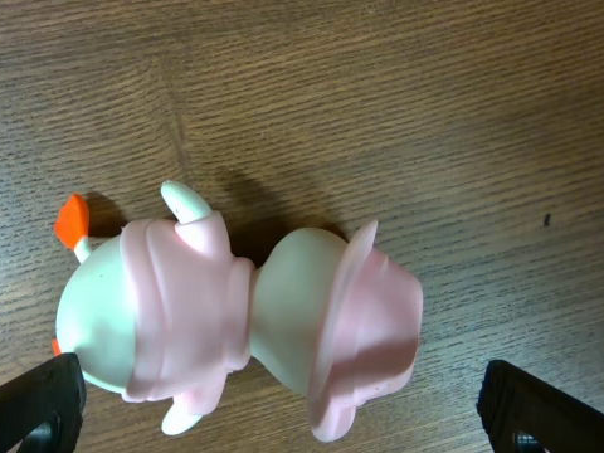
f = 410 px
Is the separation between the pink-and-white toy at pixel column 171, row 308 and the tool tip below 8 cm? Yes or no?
yes
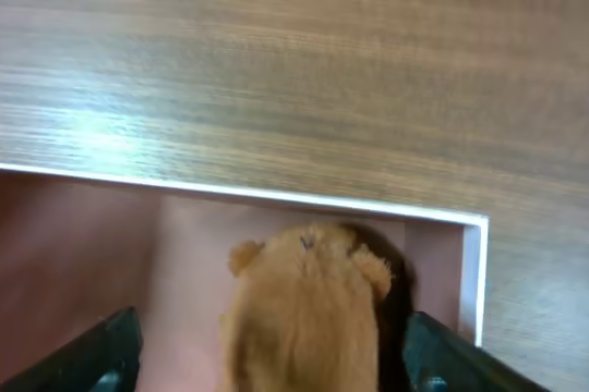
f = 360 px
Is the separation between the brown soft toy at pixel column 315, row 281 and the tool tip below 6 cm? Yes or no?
yes
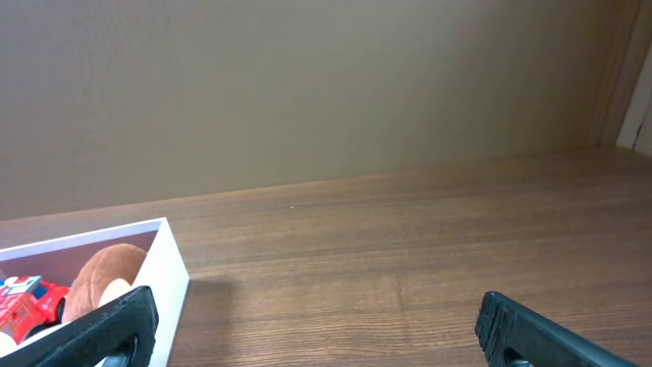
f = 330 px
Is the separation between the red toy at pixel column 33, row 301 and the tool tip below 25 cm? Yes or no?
no
